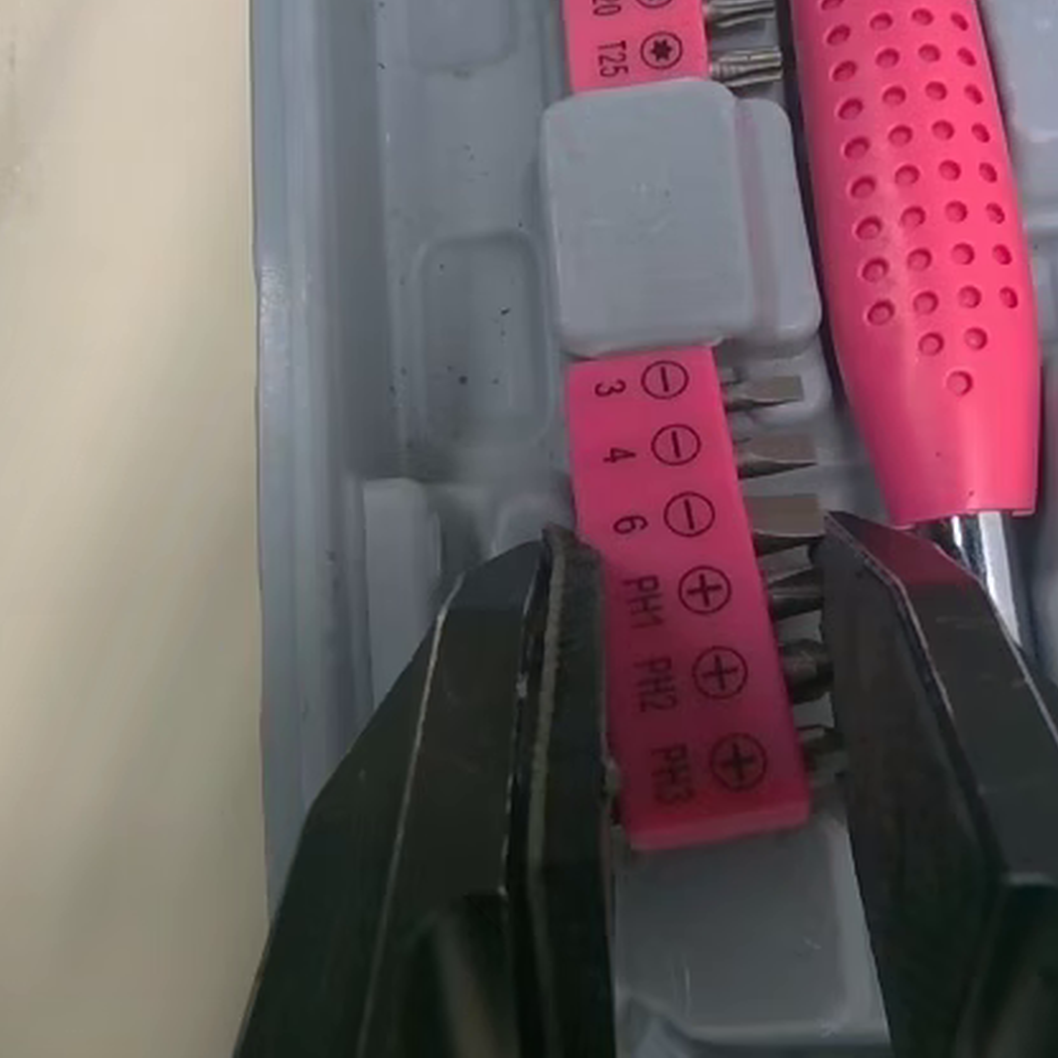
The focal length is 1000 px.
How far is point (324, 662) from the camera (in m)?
0.099
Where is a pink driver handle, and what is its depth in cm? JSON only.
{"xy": [899, 219], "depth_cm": 10.3}
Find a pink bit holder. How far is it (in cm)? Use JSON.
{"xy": [670, 604], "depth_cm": 9.4}
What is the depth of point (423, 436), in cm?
11.3
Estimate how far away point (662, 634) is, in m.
0.093
